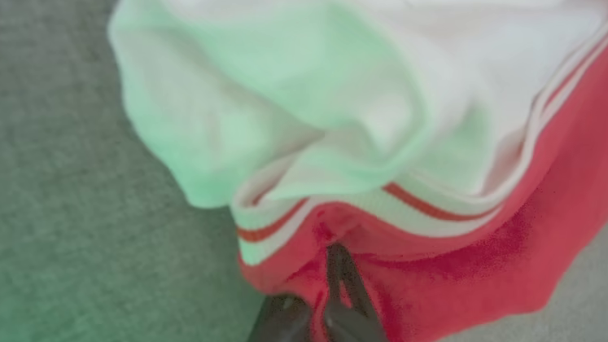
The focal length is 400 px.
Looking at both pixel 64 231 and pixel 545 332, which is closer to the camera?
pixel 64 231

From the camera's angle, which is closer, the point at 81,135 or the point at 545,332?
the point at 81,135

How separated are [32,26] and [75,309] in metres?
0.053

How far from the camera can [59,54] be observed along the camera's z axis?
76 mm

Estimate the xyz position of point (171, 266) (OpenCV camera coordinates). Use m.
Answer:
(-0.028, 0.020, 0.083)

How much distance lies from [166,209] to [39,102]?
0.030 meters

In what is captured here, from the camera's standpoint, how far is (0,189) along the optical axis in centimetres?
7.2

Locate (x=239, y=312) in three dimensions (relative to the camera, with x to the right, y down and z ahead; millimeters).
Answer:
(-15, 32, 90)

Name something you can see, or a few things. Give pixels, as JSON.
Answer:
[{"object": "white sleeve", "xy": [292, 71]}]

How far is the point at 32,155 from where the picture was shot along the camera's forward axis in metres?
0.074

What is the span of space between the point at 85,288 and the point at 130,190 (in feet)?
0.067

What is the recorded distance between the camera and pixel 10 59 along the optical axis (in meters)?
0.073

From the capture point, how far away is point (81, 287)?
0.077 meters

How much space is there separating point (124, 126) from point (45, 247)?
2.7 centimetres

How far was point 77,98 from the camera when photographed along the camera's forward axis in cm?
7.7

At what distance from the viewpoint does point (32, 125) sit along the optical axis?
0.074m

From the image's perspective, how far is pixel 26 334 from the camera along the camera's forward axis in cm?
7.3
